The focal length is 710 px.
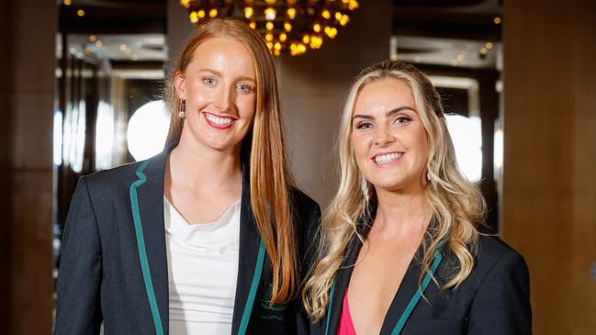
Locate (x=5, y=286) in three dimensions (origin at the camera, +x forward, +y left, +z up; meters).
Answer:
(6.18, 2.55, -1.04)

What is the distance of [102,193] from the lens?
2.11 m

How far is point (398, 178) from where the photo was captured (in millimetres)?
2188

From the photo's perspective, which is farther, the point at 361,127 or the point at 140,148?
the point at 140,148

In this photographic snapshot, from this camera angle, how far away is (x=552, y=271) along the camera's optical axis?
6.41 metres

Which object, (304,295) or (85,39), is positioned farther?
(85,39)

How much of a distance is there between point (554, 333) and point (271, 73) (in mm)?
5191

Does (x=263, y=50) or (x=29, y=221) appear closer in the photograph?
(x=263, y=50)

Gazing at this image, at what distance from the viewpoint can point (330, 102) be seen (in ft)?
22.1

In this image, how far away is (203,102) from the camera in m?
2.21

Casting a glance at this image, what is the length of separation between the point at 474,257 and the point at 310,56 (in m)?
5.01

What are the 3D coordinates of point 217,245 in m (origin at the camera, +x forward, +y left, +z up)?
(2.18, 0.25, -0.24)

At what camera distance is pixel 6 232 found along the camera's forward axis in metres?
6.17

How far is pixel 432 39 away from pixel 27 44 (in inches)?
146

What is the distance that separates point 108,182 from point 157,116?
5.03 m

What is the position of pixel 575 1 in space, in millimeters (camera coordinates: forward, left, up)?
(6414, -2505, 1501)

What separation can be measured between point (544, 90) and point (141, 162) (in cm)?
502

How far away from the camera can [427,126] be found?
7.14 ft

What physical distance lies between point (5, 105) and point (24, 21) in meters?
0.76

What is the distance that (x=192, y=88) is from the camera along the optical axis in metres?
2.26

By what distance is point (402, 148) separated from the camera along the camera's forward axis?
2178mm
